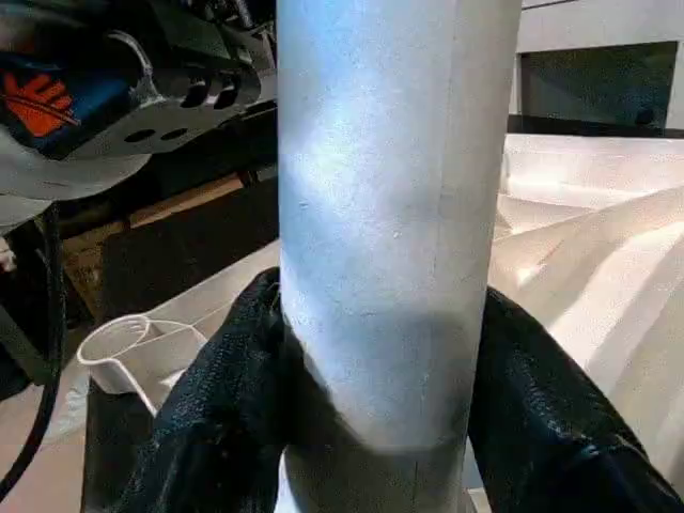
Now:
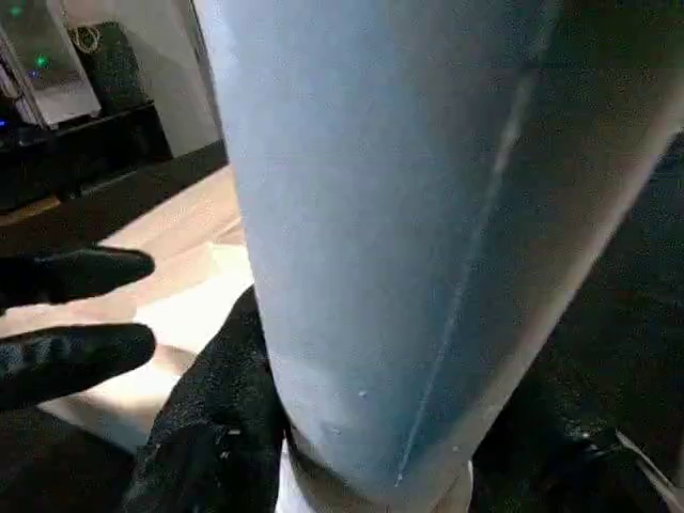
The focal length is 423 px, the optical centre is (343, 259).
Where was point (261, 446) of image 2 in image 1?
on the gripper
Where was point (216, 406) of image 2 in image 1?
on the gripper
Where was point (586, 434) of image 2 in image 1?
on the gripper
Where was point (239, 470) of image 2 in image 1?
on the gripper
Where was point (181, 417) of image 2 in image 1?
on the gripper
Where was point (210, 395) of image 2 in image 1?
on the gripper
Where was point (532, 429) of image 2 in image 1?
on the gripper
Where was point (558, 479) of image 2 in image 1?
on the gripper
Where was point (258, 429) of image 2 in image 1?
on the gripper
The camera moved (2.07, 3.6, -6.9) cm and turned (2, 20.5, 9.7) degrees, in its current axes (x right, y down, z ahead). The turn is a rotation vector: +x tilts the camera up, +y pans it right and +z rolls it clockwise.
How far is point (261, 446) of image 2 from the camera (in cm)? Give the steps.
In image 1: it moves with the camera, so can't triangulate
Depth by eye ≈ 6.8 cm
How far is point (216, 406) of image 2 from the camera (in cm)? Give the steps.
In image 1: it moves with the camera, so can't triangulate
Depth by eye ≈ 6.8 cm
